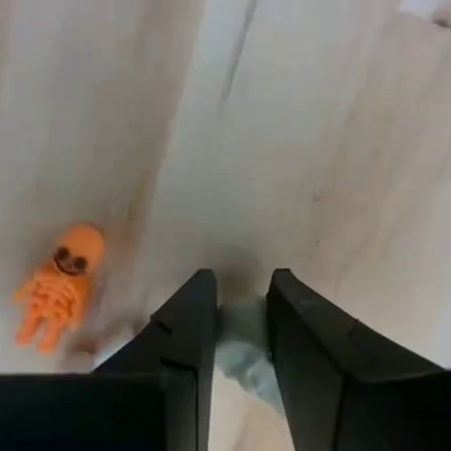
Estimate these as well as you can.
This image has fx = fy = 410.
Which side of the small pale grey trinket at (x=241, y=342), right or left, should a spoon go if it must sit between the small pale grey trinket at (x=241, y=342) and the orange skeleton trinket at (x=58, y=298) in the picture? left
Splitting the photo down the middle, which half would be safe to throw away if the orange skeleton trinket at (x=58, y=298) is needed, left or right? right
